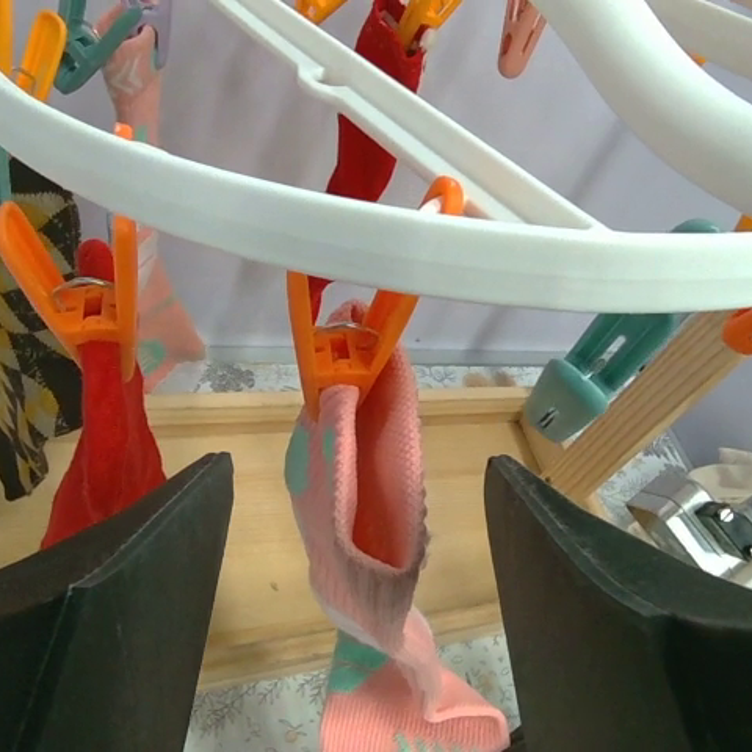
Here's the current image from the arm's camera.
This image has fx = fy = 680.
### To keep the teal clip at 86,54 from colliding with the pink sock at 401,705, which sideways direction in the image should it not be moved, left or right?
Right.

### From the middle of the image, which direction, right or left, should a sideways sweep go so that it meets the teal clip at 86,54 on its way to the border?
Left.

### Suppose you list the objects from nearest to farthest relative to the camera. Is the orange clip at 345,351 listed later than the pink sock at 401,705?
No.

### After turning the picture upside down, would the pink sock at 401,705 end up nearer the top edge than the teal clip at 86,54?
Yes.

